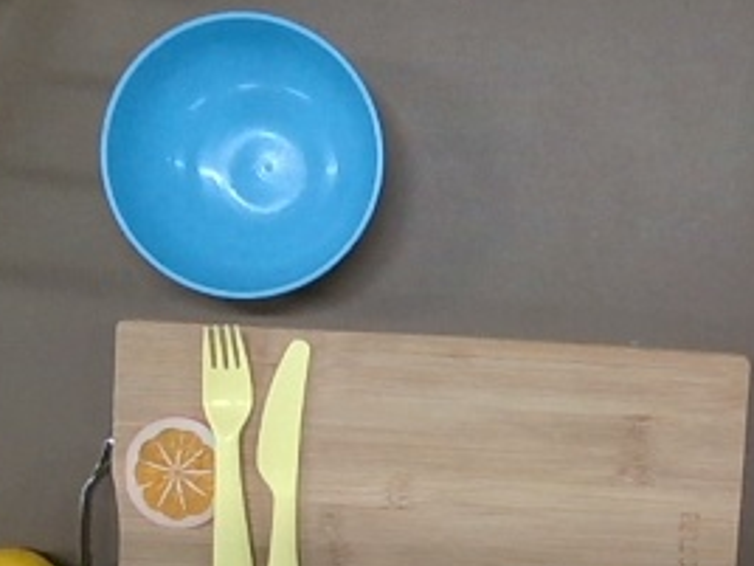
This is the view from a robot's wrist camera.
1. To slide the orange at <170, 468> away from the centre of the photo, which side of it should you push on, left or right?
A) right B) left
A
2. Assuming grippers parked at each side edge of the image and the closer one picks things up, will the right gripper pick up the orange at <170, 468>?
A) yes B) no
B
